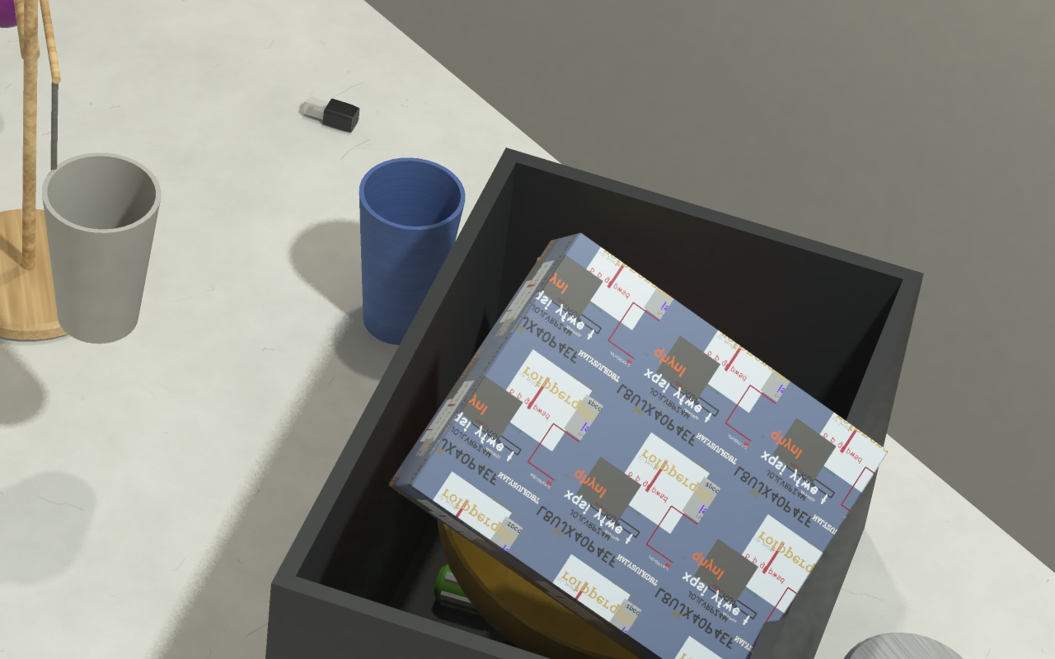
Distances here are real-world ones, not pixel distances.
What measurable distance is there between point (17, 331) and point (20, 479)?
4.70 inches

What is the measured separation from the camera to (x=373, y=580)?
2253 millimetres

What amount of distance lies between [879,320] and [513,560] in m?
0.347

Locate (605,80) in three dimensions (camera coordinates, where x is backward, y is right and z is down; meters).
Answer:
(-3.147, 0.064, -0.203)

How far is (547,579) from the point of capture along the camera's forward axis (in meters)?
2.024

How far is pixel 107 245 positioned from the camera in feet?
7.259

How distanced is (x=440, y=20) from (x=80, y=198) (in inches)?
41.94

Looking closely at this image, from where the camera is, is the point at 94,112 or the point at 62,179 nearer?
the point at 62,179

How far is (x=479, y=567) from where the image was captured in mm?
2180

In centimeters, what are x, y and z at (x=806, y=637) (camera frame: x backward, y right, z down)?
(-222.3, 16.1, 17.7)

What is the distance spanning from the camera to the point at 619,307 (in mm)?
2038

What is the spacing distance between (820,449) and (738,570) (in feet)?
0.259

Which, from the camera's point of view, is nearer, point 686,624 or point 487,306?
point 686,624

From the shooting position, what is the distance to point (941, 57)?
2.810 metres

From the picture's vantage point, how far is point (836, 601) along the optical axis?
2363 millimetres

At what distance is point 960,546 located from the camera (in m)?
2.406

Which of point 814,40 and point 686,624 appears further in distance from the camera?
point 814,40

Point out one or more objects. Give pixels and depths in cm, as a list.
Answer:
- plug (333, 113): 262.0 cm
